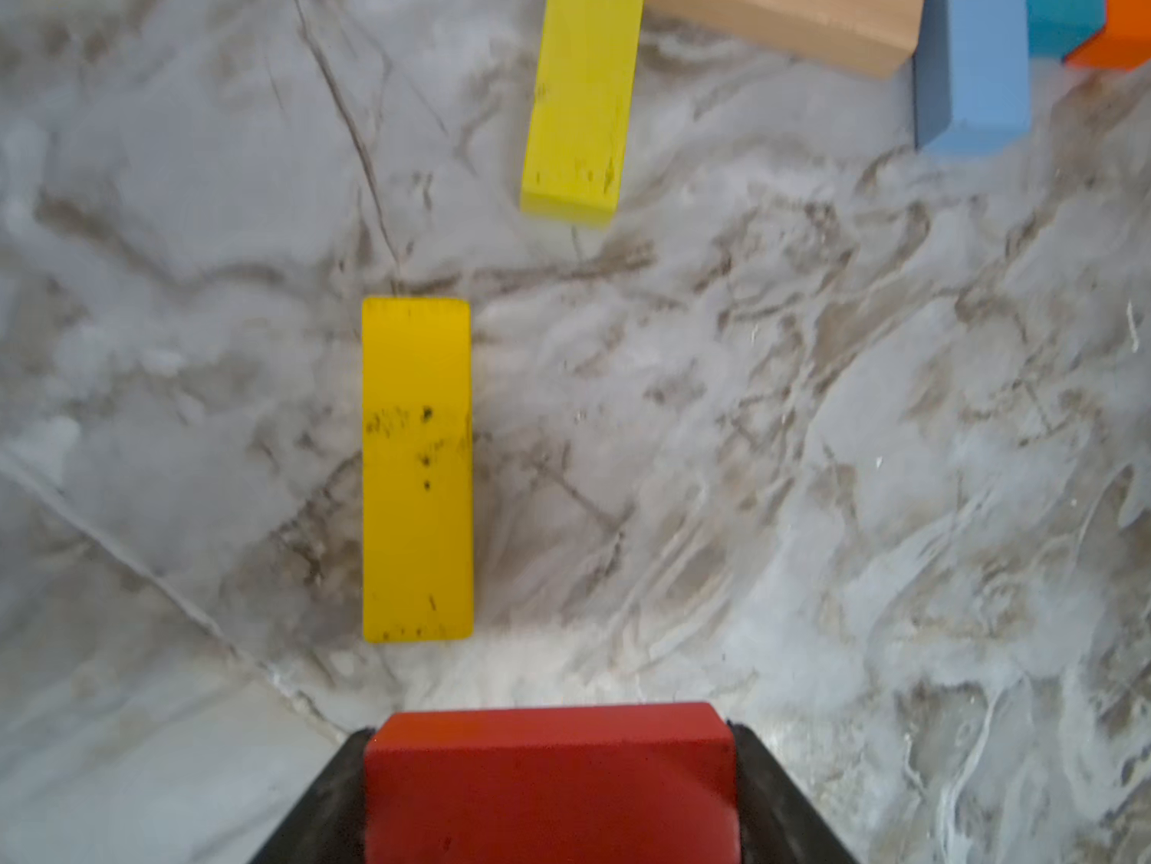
How wide must the gripper open to fit around the yellow block seen at x=417, y=469? Round it. Answer: 3 cm
Say the depth of the red block seen at x=547, y=806. Round it. Answer: 8 cm
Any idea how far the yellow block seen at x=417, y=469 is from the red block seen at x=547, y=806? Round it. Answer: 9 cm
